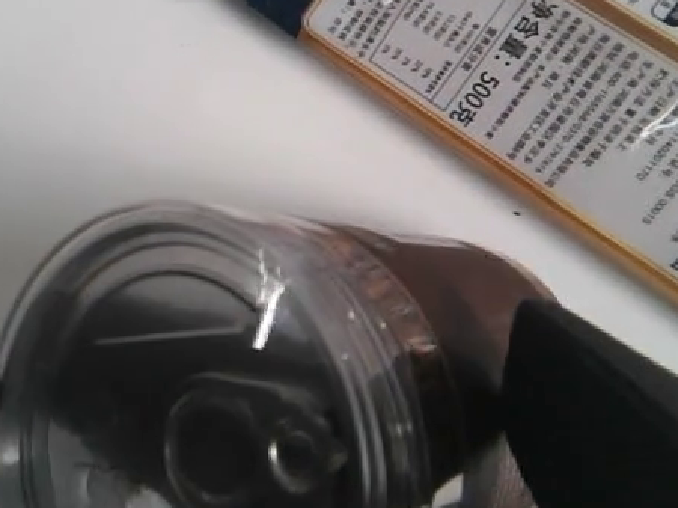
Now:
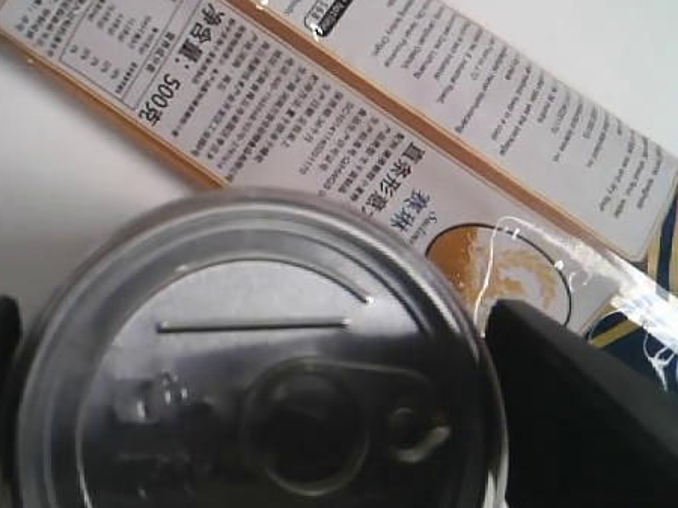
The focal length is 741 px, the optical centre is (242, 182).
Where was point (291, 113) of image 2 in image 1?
[631, 113]
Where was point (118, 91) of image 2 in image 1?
[428, 91]
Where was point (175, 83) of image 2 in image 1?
[493, 82]
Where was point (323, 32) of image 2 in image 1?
[675, 21]
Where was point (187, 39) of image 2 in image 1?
[511, 35]
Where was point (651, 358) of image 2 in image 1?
out of view
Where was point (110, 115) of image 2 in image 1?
[419, 116]
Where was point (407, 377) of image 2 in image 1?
moved
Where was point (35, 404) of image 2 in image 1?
moved
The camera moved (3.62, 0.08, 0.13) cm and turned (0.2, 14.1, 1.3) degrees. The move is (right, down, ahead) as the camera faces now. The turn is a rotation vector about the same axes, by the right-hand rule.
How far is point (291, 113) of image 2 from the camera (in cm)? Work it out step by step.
Match in image 1: (631, 113)
Lens distortion: small
Corrected for the turn = (631, 113) rotated by (-0.2, -14.1, -1.3) degrees = (420, 116)
Parallax in x = 420 - 291 = 129 px
Pixels from centre = 420 - 242 = 178 px
Depth = (focal length × move right - pixels from centre × move ahead) / parallax = (741 × 3.62 - 178 × 0.13) / 129 = (2682.42 - 23.14) / 129 = 2659.28 / 129 = 20.6 cm
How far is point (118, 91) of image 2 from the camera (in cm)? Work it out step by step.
Match in image 1: (428, 91)
Lens distortion: small
Corrected for the turn = (428, 91) rotated by (-0.2, -14.1, -1.3) degrees = (240, 94)
Parallax in x = 240 - 118 = 122 px
Pixels from centre = 240 - 242 = -2 px
Depth = (focal length × move right - pixels from centre × move ahead) / parallax = (741 × 3.62 - (-2) × 0.13) / 122 = (2682.42 - (-0.26)) / 122 = 2682.68 / 122 = 22.0 cm
